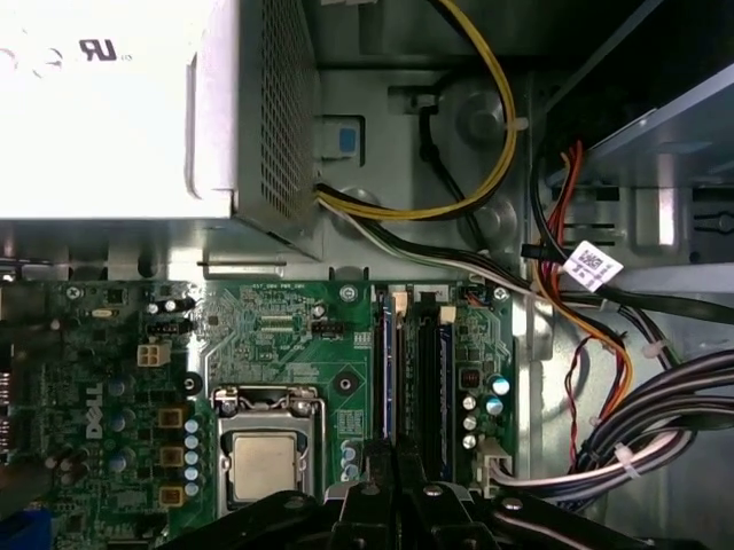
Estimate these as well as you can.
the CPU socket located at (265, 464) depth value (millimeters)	210
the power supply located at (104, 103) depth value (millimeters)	77
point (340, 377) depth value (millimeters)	216
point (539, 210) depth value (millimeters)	154
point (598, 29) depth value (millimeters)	179
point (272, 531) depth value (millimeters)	96
